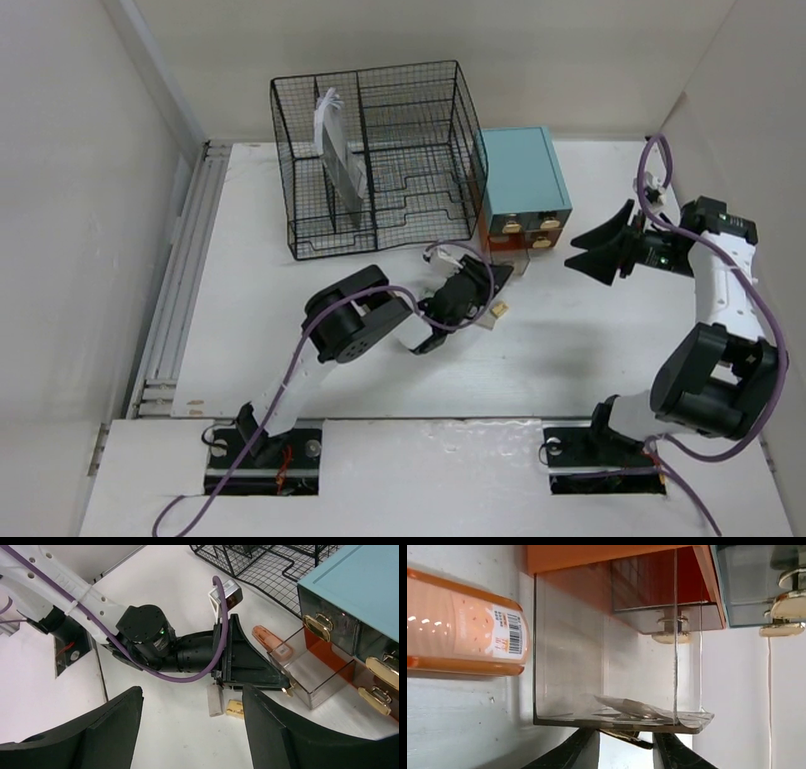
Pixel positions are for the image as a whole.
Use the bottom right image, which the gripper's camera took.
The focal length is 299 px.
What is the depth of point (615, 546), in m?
0.106
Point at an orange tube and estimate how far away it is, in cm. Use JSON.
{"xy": [454, 620], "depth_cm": 7.8}
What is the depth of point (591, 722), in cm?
12.3
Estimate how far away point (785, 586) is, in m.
0.124
